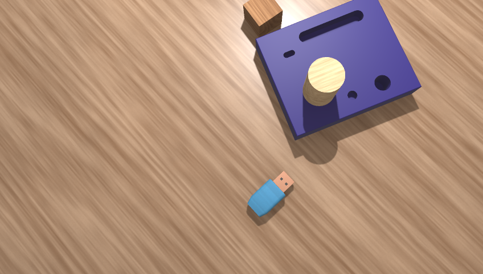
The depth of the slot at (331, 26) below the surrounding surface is 10 millimeters.
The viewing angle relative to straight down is 10 deg.
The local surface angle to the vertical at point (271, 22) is 0 deg.
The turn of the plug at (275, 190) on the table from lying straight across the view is 43 deg.
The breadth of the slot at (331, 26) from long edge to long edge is 9 millimeters.
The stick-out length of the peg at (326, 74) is 37 millimeters.
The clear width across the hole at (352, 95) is 7 millimeters.
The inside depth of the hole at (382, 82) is 17 millimeters.
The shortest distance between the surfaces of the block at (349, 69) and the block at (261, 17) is 7 millimeters.
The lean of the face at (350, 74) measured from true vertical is 90 deg.
